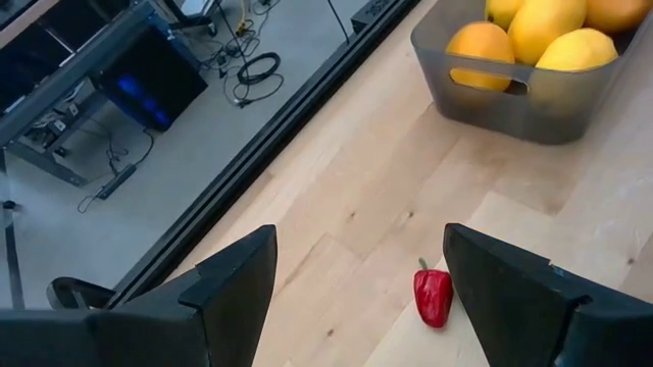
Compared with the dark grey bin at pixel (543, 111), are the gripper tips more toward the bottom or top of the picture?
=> bottom
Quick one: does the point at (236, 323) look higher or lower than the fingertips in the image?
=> lower
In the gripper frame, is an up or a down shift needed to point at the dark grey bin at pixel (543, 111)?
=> up
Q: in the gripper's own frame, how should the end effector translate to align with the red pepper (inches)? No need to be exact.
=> 2 to the right, 3 down
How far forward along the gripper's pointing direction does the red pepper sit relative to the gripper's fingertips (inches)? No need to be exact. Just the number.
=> 3
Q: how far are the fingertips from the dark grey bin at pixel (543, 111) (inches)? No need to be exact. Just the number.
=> 8
